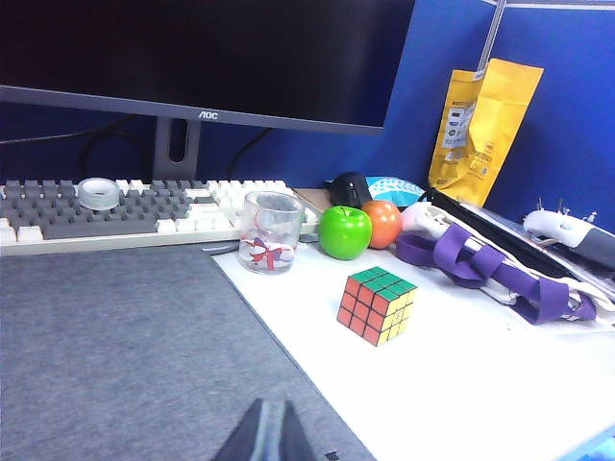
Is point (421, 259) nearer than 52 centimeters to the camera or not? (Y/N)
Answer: N.
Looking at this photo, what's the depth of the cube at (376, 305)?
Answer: 44.6 centimeters.
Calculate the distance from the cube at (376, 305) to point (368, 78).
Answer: 37.9 centimeters.
